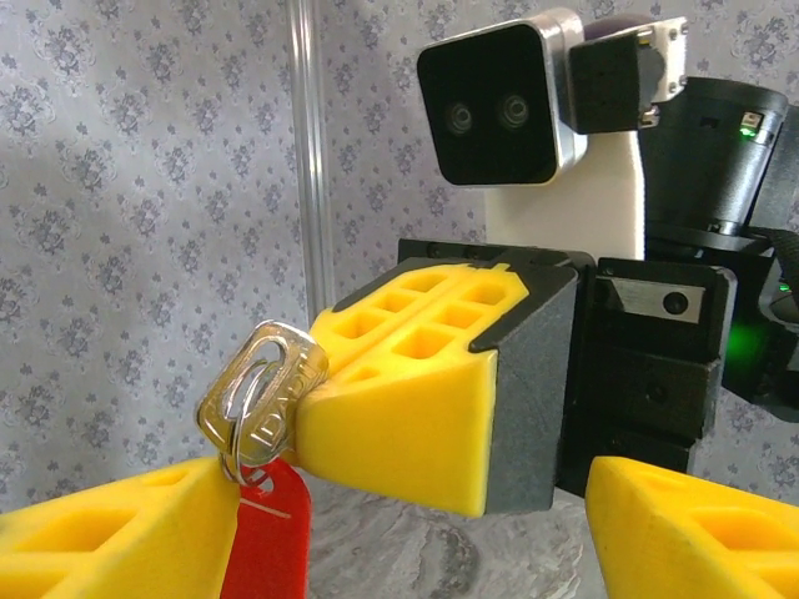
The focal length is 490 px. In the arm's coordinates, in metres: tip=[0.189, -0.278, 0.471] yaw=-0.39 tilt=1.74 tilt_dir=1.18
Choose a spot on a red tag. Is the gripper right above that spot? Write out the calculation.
Red tag: pixel (267, 567)
Going straight down, the gripper lands at: (412, 484)
Offset right in the image ≈ -0.030 m
Offset up in the image ≈ 0.000 m
Image right, in the arm's axes = (cos(yaw), sin(yaw)) = (cos(-0.39), sin(-0.39)) = (0.925, -0.380)
Image up, in the arm's axes = (-sin(yaw), cos(yaw)) = (0.380, 0.925)
Move = offset right × image right + offset up × image up = -0.030 × (0.925, -0.380) + 0.000 × (0.380, 0.925) = (-0.028, 0.011) m
Goal = tip + move = (0.189, -0.278) + (-0.028, 0.011) = (0.161, -0.267) m
Distance to move = √((-0.028)² + 0.011²) = 0.030 m
Lined up (within 0.02 m)? 0.030 ≥ 0.02, so no
